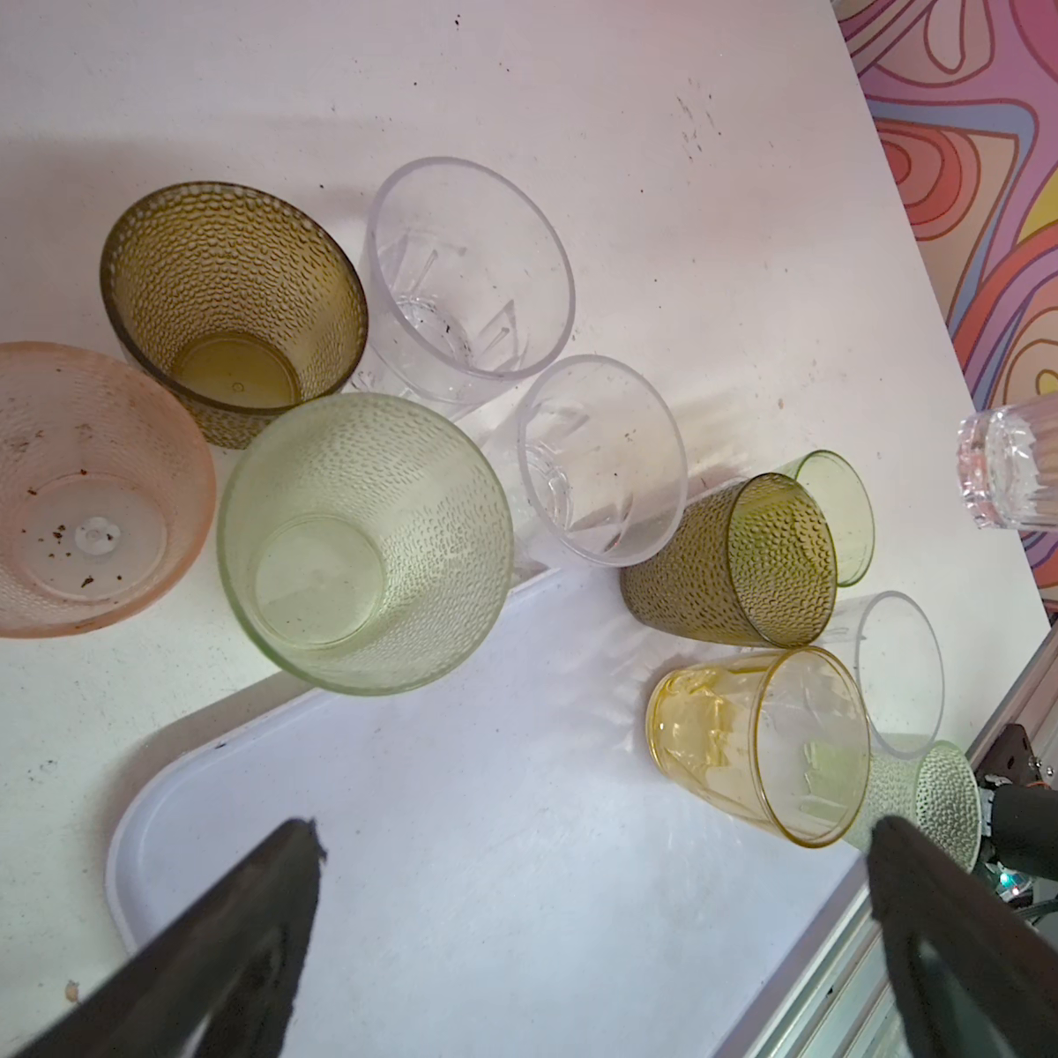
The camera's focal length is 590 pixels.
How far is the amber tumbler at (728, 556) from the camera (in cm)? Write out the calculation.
Real size ≈ 6.8 cm
Edges: (726, 643), (731, 485)
Size in pixels = √((731 - 726)² + (643 - 485)²) = 158 px
Distance = focal length · real size / size in pixels = 590 · 6.8 / 158 = 25.4 cm
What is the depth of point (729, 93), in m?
0.489
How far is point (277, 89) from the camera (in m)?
0.285
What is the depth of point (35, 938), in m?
0.192
